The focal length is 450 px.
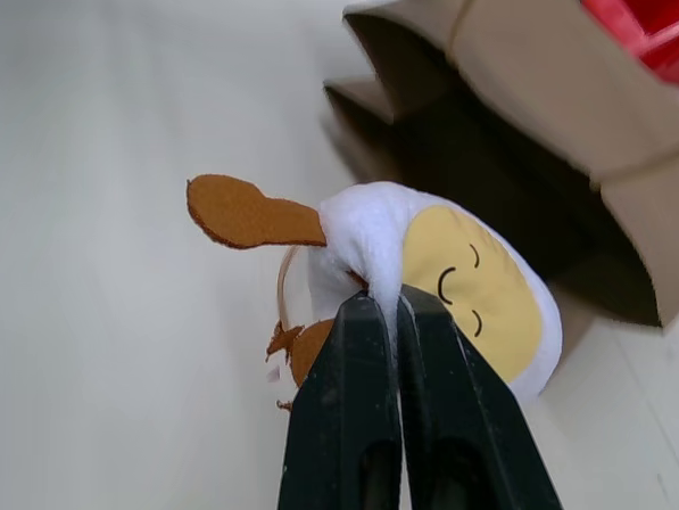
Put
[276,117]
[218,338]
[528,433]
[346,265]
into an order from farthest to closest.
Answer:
[276,117]
[218,338]
[346,265]
[528,433]

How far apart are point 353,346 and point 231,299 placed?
0.458 ft

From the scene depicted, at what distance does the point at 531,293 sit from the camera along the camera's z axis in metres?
0.14

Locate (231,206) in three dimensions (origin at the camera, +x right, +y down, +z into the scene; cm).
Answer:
(-2.4, -1.1, 9.9)

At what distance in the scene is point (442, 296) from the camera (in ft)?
0.39

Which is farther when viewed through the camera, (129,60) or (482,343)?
(129,60)

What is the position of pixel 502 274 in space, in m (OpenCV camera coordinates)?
(0.048, 0.006, 0.131)

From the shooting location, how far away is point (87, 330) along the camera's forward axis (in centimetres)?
17.4

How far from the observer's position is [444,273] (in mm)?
120

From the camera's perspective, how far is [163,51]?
0.813ft

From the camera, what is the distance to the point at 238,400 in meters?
0.18

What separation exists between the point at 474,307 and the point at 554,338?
3.3 centimetres

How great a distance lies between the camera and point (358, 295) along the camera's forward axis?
0.09 m

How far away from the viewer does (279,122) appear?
0.846 feet

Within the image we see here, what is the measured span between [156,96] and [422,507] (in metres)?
0.23

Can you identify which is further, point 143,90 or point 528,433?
point 143,90

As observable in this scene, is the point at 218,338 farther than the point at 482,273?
Yes

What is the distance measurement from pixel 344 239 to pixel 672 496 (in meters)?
0.27

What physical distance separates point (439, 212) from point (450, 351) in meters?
0.07

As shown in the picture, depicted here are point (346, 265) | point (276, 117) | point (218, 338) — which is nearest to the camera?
point (346, 265)

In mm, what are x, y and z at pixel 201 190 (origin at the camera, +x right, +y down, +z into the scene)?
(-28, -13, 92)

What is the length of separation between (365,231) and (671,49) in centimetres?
48.0

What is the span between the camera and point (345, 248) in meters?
0.10
